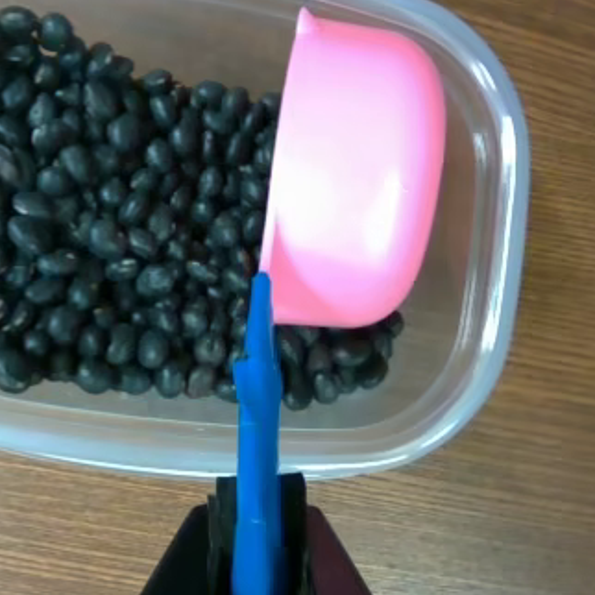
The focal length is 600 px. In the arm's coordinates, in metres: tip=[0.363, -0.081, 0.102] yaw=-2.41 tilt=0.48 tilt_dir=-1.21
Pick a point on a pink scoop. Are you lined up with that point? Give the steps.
Pink scoop: pixel (363, 121)
Where the gripper would land: (258, 536)
Error right in the picture ~ 0.026 m
Error up in the picture ~ 0.076 m
Picture right, in the arm's axes = (cos(yaw), sin(yaw)) = (cos(-2.41), sin(-2.41)) = (-0.744, -0.668)
Picture up, in the arm's axes = (-sin(yaw), cos(yaw)) = (0.668, -0.744)
Move = error right * picture right + error up * picture up = 0.026 * (-0.744, -0.668) + 0.076 * (0.668, -0.744) = (0.031, -0.074) m
New position = tip + move = (0.363, -0.081) + (0.031, -0.074) = (0.394, -0.155) m
Length of the move = sqrt(0.031**2 + (-0.074)**2) = 0.080 m
Lined up (within 0.02 m)? 0.080 >= 0.02, so no
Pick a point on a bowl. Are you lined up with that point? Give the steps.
Bowl: pixel (194, 30)
Where the gripper would land: (258, 536)
Error right in the picture ~ -0.002 m
Error up in the picture ~ 0.137 m
Picture right, in the arm's axes = (cos(yaw), sin(yaw)) = (cos(-2.41), sin(-2.41)) = (-0.744, -0.668)
Picture up, in the arm's axes = (-sin(yaw), cos(yaw)) = (0.668, -0.744)
Move = error right * picture right + error up * picture up = -0.002 * (-0.744, -0.668) + 0.137 * (0.668, -0.744) = (0.093, -0.101) m
New position = tip + move = (0.363, -0.081) + (0.093, -0.101) = (0.456, -0.182) m
Length of the move = sqrt(0.093**2 + (-0.101)**2) = 0.137 m
Lined up (within 0.02 m)? 0.137 >= 0.02, so no
